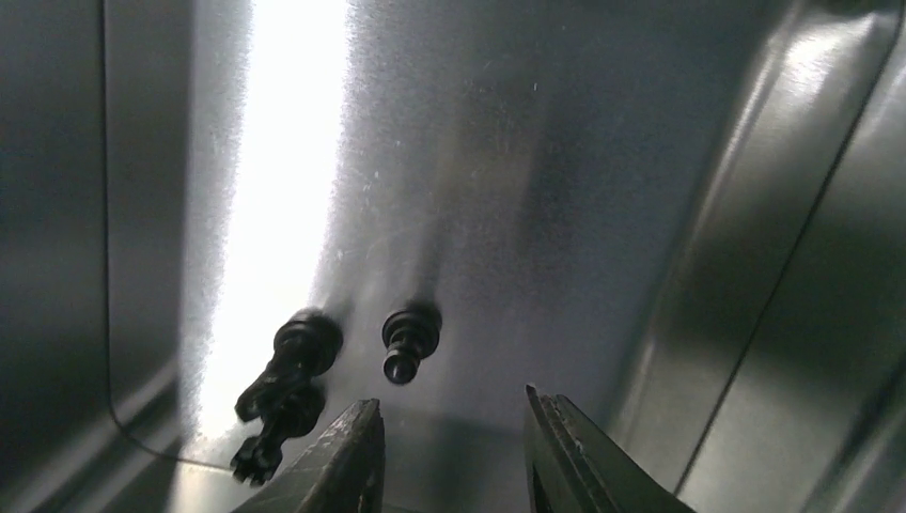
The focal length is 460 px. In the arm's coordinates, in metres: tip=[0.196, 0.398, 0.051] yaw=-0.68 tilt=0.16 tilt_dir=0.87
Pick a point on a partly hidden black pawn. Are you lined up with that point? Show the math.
Partly hidden black pawn: pixel (410, 331)
Spot straight below the gripper: (465, 344)
Offset right in the image ≈ -0.013 m
Offset up in the image ≈ 0.009 m
Image right, in the arm's axes = (cos(yaw), sin(yaw)) = (cos(-0.68), sin(-0.68)) = (0.778, -0.629)
Image up, in the arm's axes = (-sin(yaw), cos(yaw)) = (0.629, 0.778)
Move = offset right × image right + offset up × image up = -0.013 × (0.778, -0.629) + 0.009 × (0.629, 0.778) = (-0.004, 0.015) m
New position = tip + move = (0.196, 0.398) + (-0.004, 0.015) = (0.192, 0.413) m
Distance to move = √((-0.004)² + 0.015²) = 0.016 m
Lined up (within 0.02 m)? 0.016 < 0.02, so yes
